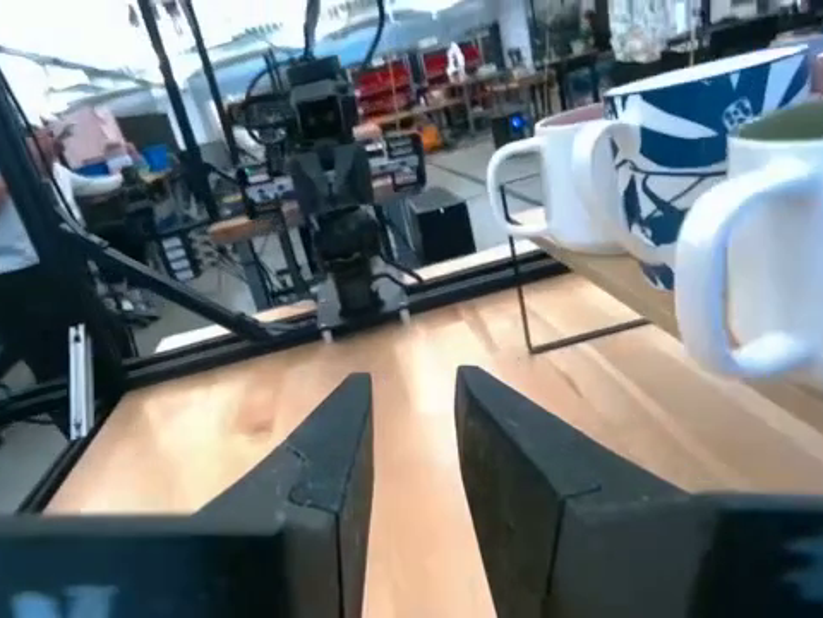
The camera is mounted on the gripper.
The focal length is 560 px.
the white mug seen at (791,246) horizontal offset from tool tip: right by 5.0 inches
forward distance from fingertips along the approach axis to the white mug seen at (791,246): 2.9 inches
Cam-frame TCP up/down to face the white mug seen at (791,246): up
